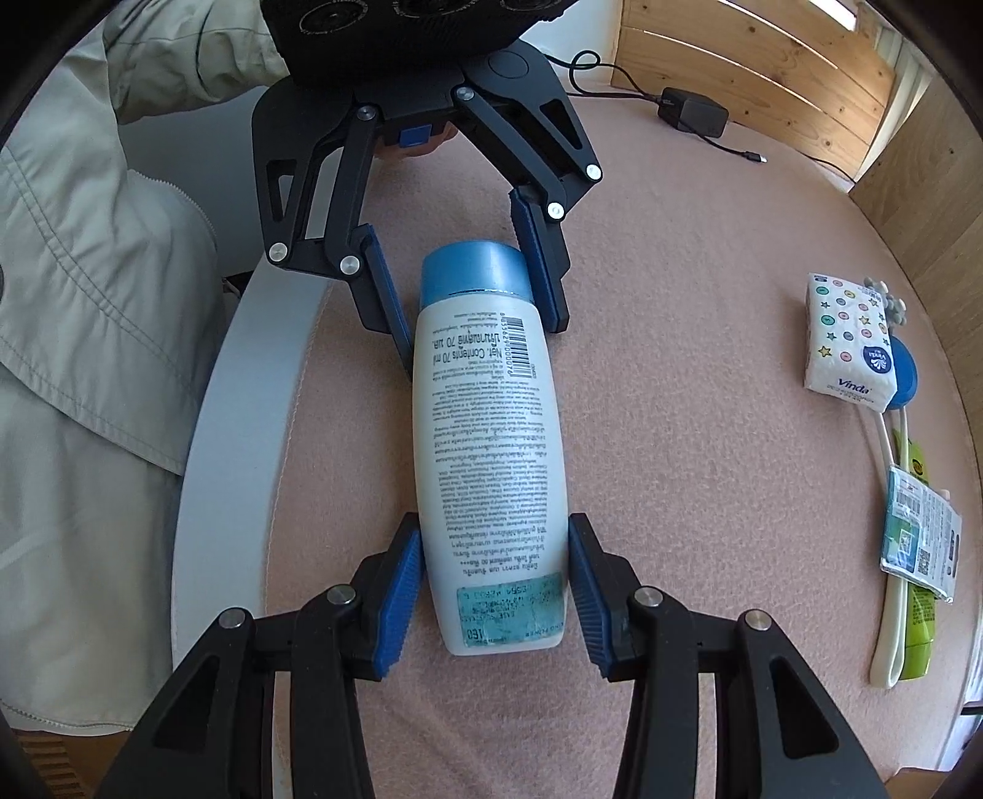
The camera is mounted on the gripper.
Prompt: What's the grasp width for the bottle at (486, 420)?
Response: Approximately 44 mm

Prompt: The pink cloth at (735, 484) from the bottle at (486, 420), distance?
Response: Approximately 108 mm

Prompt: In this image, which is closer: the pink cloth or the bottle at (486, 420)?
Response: The bottle

